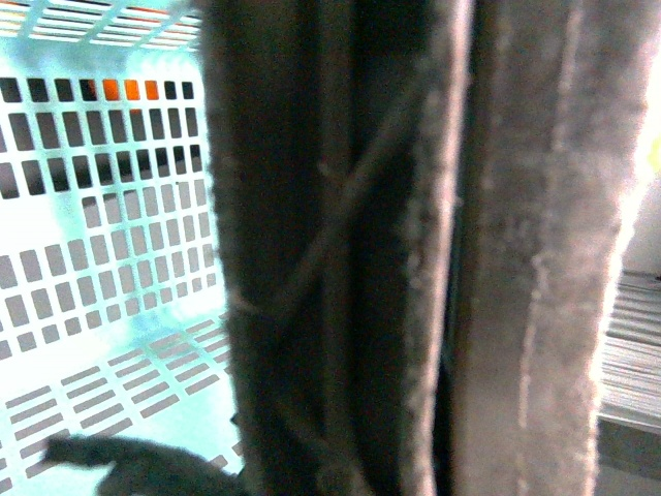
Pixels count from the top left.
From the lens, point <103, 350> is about 29.1 centimeters away.
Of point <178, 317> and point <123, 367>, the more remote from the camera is point <178, 317>.
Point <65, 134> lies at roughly 24.6 centimeters from the camera.
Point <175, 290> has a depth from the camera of 32.4 centimeters.
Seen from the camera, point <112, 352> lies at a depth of 29.4 centimeters.
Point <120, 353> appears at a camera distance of 29.6 centimeters.
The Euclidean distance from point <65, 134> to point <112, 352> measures 15.1 centimeters.
